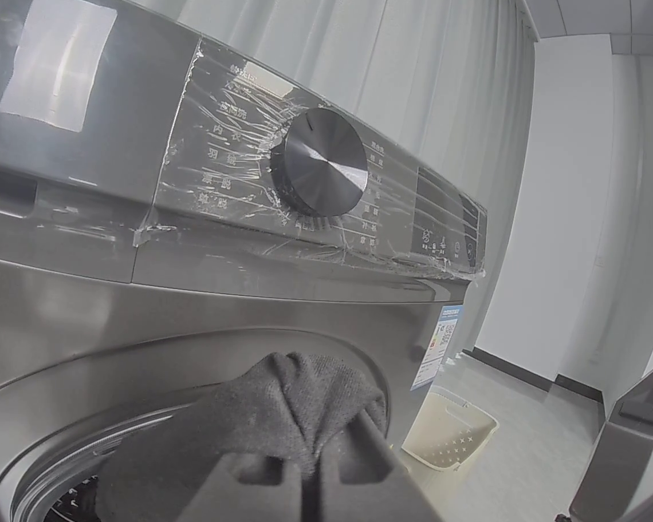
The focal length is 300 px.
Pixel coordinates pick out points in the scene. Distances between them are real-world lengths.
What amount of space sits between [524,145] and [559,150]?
278mm

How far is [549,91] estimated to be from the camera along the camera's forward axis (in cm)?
189.3

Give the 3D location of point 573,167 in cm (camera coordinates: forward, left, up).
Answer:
(180.0, -188.0, 62.2)

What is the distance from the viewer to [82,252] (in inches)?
3.97

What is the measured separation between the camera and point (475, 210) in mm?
335

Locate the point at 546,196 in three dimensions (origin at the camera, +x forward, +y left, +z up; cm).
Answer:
(194.9, -168.5, 43.2)

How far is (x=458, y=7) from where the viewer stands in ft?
3.51

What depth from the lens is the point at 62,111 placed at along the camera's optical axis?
7.7cm

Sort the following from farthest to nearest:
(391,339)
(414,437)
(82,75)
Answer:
(414,437) > (391,339) > (82,75)

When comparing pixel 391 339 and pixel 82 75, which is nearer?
pixel 82 75

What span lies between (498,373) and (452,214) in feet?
7.84

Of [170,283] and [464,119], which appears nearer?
[170,283]

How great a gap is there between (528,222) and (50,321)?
8.491 feet

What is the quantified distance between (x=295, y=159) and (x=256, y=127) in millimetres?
26

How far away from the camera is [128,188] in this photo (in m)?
0.10

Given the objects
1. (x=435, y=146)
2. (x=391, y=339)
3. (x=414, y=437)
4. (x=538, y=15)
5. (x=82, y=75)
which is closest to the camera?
(x=82, y=75)

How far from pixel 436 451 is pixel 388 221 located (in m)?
0.98

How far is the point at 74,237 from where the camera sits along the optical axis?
3.81 inches

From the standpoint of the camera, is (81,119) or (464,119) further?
(464,119)

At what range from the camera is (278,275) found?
0.17 m

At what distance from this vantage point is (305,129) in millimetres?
143

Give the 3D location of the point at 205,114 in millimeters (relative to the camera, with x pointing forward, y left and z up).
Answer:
(117, 55, 66)

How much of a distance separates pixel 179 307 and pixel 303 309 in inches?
3.12
